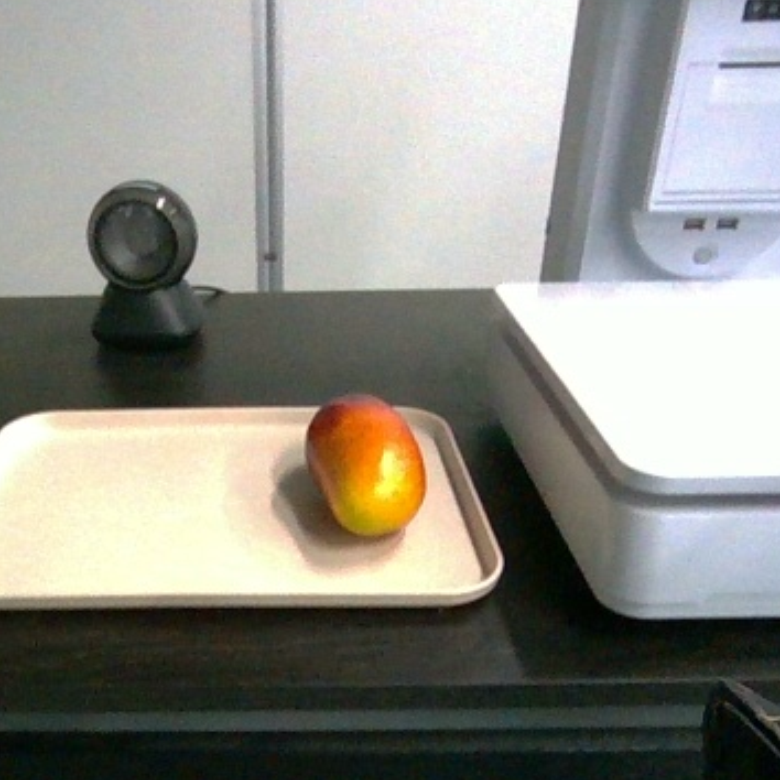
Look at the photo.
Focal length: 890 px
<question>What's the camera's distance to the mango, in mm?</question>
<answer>474 millimeters</answer>
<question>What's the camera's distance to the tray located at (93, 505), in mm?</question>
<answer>528 millimeters</answer>
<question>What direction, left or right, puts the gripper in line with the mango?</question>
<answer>Right</answer>
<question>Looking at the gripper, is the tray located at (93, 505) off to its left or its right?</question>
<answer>Left</answer>
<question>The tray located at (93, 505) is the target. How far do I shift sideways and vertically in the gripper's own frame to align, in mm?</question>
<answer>108 millimeters to the left, 196 millimeters down</answer>
